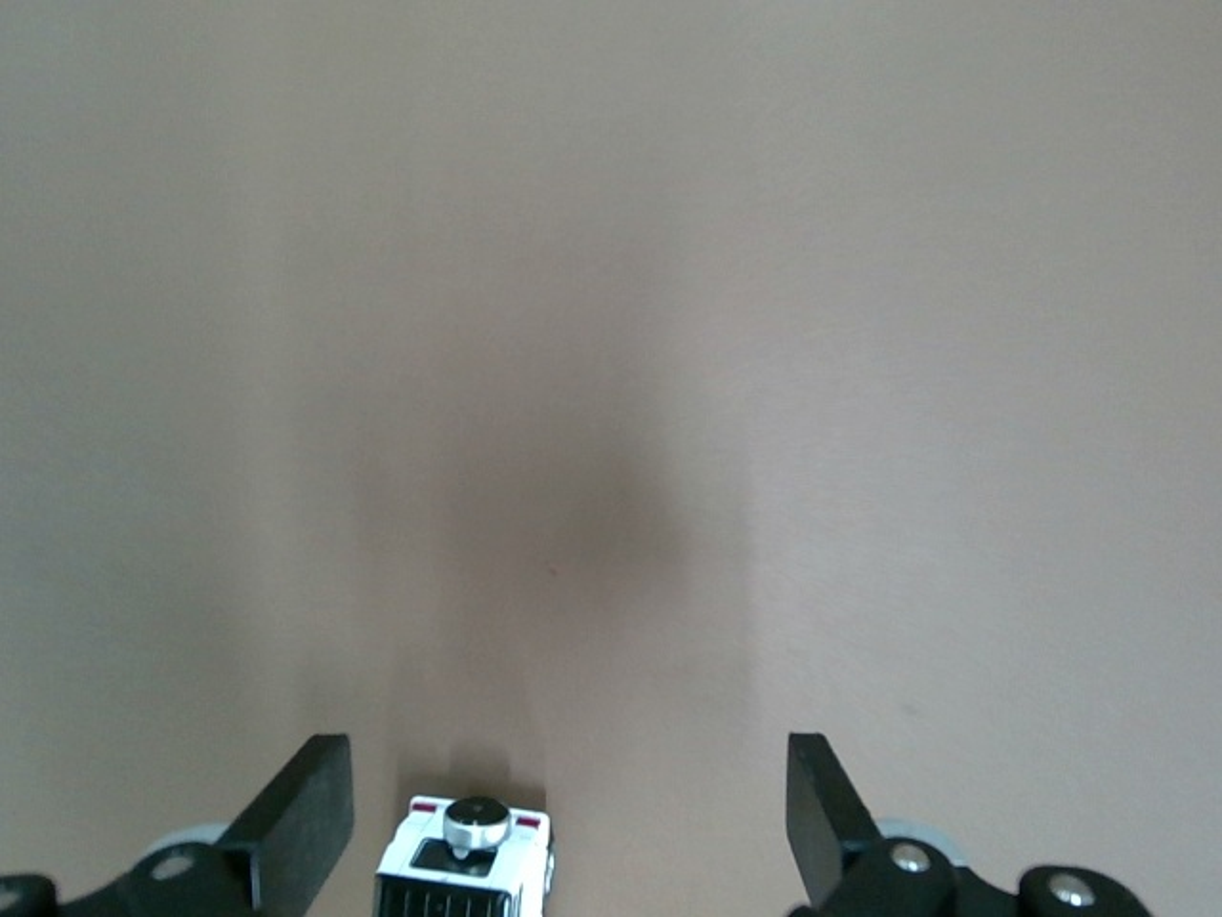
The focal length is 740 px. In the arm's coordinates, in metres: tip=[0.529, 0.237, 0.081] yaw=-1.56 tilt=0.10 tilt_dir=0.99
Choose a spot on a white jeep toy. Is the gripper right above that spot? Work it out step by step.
White jeep toy: at (464, 858)
Going straight down, the gripper lands at: (611, 637)
Offset right in the picture ≈ -0.043 m
Offset up in the picture ≈ -0.060 m
Picture right, in the arm's axes = (cos(yaw), sin(yaw)) = (cos(-1.56), sin(-1.56)) = (0.011, -1.000)
Picture up, in the arm's axes = (-sin(yaw), cos(yaw)) = (1.000, 0.011)
Move = offset right · picture right + offset up · picture up = -0.043 · (0.011, -1.000) + (-0.060) · (1.000, 0.011) = (-0.060, 0.042) m
New position = tip + move = (0.529, 0.237) + (-0.060, 0.042) = (0.469, 0.279) m
Length of the move = √((-0.060)² + 0.042²) = 0.073 m
Lined up (within 0.02 m)? 0.073 ≥ 0.02, so no
